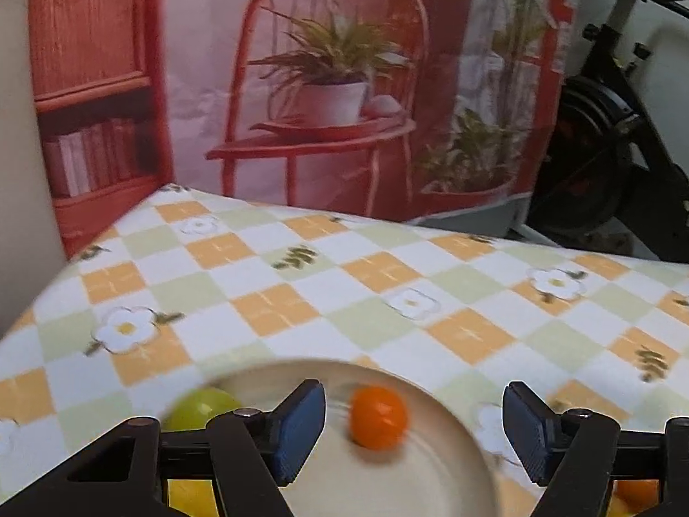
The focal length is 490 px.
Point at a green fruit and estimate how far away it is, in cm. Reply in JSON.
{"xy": [200, 404], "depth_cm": 23.2}
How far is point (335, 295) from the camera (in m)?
0.409
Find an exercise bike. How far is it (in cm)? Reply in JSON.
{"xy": [588, 182], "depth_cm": 138.7}
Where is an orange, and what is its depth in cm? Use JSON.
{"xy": [376, 410], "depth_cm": 26.5}
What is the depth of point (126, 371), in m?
0.297
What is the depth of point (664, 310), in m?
0.449
